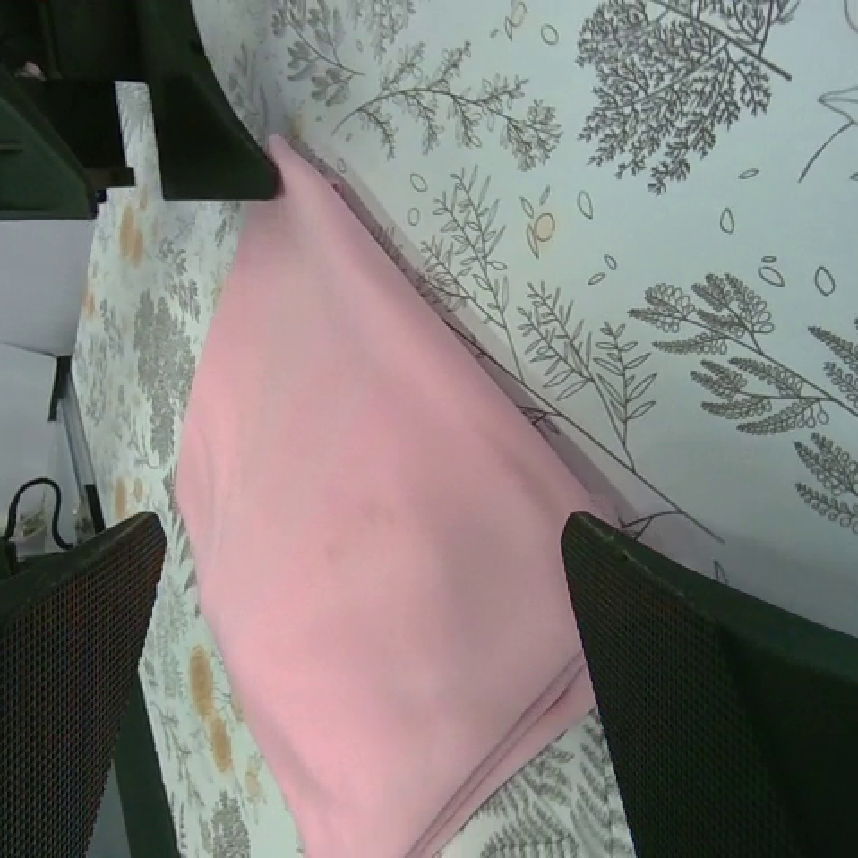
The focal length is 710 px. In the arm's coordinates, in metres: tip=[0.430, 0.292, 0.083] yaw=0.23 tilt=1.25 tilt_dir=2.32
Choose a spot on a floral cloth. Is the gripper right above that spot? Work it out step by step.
Floral cloth: pixel (663, 203)
Going straight down, the gripper lands at: (529, 522)
Error right in the image: about 0.035 m
Error up in the image: about 0.073 m
Image right, in the arm's axes = (cos(yaw), sin(yaw)) = (cos(0.23), sin(0.23)) = (0.974, 0.228)
Image up, in the arm's axes = (-sin(yaw), cos(yaw)) = (-0.228, 0.974)
Move = error right * image right + error up * image up = 0.035 * (0.974, 0.228) + 0.073 * (-0.228, 0.974) = (0.017, 0.079) m
Goal = tip + move = (0.430, 0.292) + (0.017, 0.079) = (0.447, 0.371) m
Length of the move = sqrt(0.017^2 + 0.079^2) = 0.081 m
Lined up (within 0.02 m)? 0.081 >= 0.02, so no
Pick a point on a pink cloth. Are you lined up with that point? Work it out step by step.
Pink cloth: pixel (377, 507)
Going straight down, the gripper lands at: (529, 522)
Error right in the image: about -0.063 m
Error up in the image: about 0.003 m
Image right, in the arm's axes = (cos(yaw), sin(yaw)) = (cos(0.23), sin(0.23)) = (0.974, 0.228)
Image up, in the arm's axes = (-sin(yaw), cos(yaw)) = (-0.228, 0.974)
Move = error right * image right + error up * image up = -0.063 * (0.974, 0.228) + 0.003 * (-0.228, 0.974) = (-0.062, -0.011) m
Goal = tip + move = (0.430, 0.292) + (-0.062, -0.011) = (0.368, 0.281) m
Length of the move = sqrt((-0.062)^2 + (-0.011)^2) = 0.063 m
Lined up (within 0.02 m)? 0.063 >= 0.02, so no
